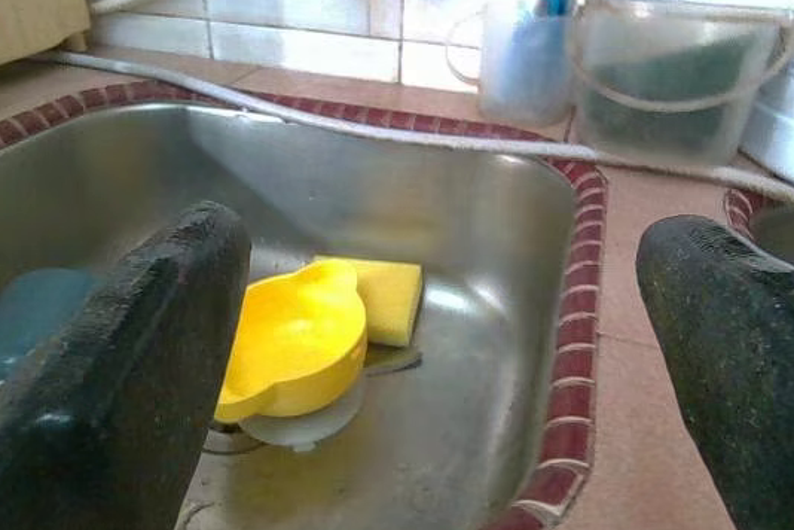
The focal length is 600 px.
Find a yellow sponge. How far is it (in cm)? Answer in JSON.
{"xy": [388, 298], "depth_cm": 46.6}
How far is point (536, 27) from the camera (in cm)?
40.2
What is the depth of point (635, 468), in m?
0.192
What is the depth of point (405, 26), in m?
0.501
